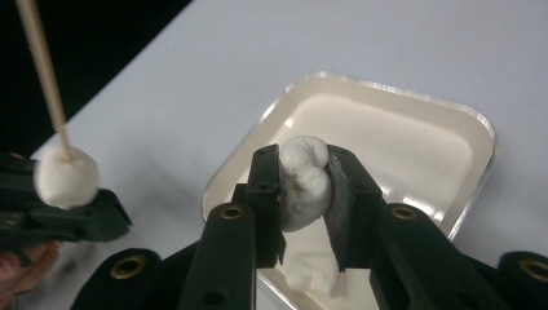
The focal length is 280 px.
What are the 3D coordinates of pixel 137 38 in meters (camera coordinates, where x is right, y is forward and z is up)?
(-0.351, 0.722, 0.302)

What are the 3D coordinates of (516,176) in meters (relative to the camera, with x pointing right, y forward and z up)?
(0.134, 0.153, -0.012)

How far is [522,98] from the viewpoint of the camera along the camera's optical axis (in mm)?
175

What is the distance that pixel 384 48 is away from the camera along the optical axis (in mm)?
245

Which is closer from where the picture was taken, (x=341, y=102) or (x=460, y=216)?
(x=460, y=216)

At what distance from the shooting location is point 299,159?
9.0cm

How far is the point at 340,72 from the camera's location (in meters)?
0.250

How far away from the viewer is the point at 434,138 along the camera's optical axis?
0.181 metres

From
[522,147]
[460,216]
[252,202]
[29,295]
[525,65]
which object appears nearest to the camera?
[252,202]

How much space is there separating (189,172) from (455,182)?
20.5cm

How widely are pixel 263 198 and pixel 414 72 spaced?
19.8 centimetres

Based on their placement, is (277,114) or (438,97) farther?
(277,114)

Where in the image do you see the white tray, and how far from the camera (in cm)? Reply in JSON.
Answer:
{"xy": [486, 132], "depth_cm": 15.5}

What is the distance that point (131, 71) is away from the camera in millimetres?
429

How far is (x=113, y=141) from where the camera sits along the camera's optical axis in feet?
1.109

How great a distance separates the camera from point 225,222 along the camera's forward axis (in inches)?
2.54

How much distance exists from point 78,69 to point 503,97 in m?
0.828

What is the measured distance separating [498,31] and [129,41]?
76.5cm
